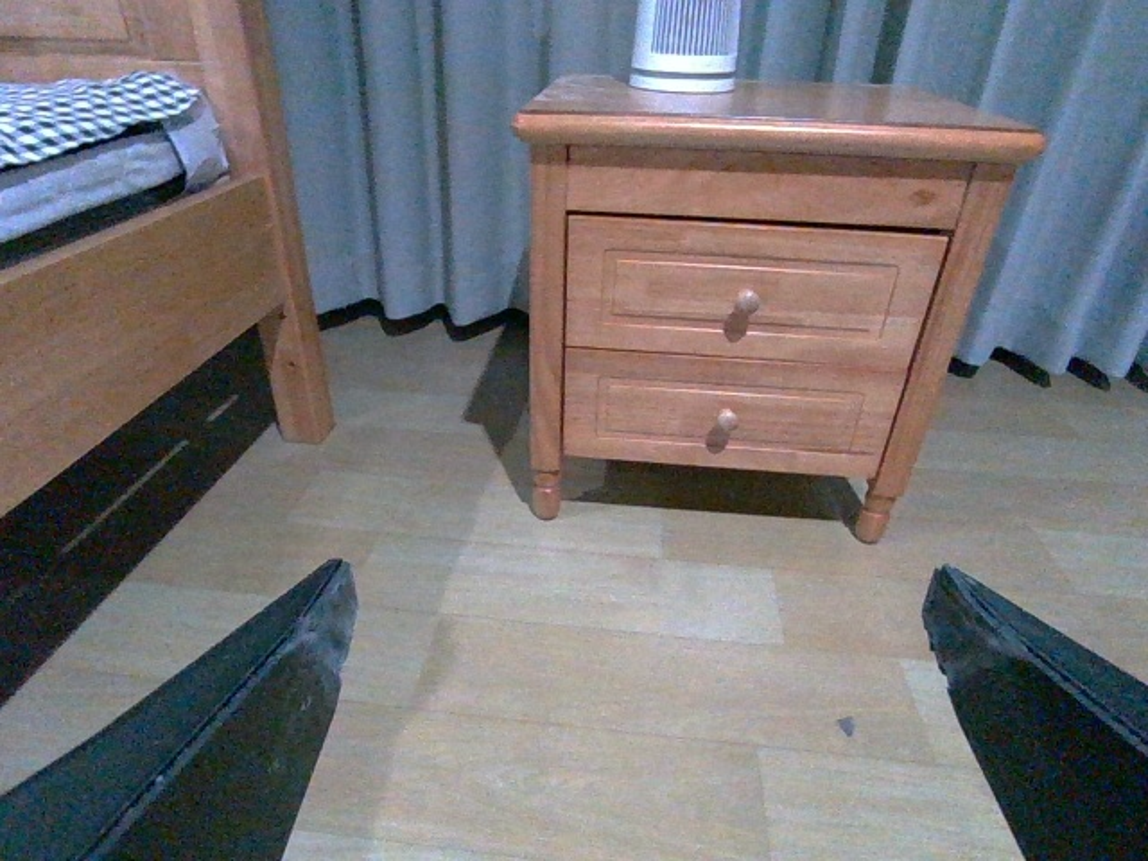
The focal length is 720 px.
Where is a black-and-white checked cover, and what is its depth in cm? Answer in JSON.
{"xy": [58, 117], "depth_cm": 60.8}
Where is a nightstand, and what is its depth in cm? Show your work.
Position in the image: (759, 252)
Endpoints: (531, 288), (962, 321)
Size in pixels = √((962 − 531)² + (321 − 288)²) = 432 px
Actual size ≈ 43.2 cm
Depth = focal length × actual size / size in pixels = 720 × 43.2 / 432 = 72.0 cm
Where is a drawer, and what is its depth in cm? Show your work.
Position in the image: (659, 286)
Endpoints: (566, 277), (928, 304)
Size in pixels = √((928 − 566)² + (304 − 277)²) = 363 px
Actual size ≈ 36.2 cm
Depth = focal length × actual size / size in pixels = 720 × 36.2 / 363 = 71.8 cm
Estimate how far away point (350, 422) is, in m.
1.125
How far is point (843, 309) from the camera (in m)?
0.718
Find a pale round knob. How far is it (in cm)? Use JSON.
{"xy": [747, 304], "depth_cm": 71.8}
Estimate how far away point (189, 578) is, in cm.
80.6
